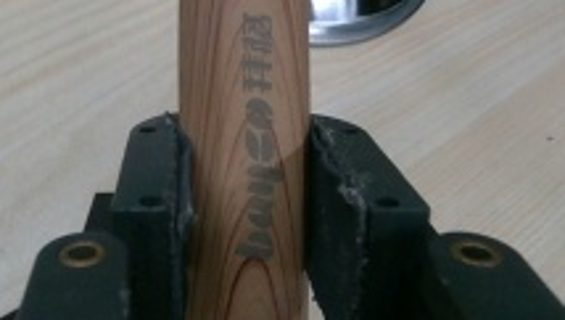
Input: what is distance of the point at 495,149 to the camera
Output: 24.9 centimeters
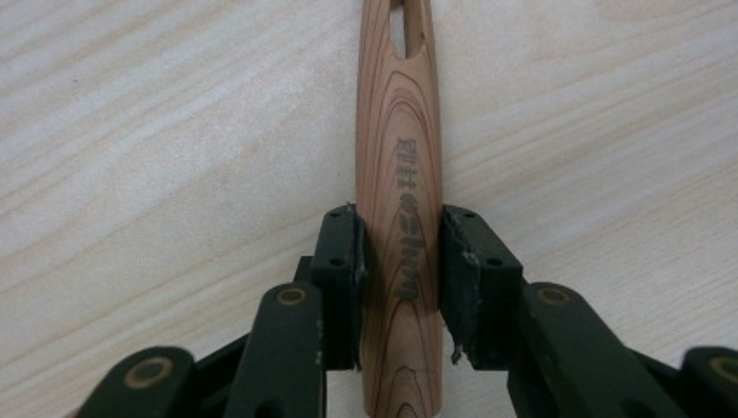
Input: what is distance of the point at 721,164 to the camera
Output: 12.1 centimeters
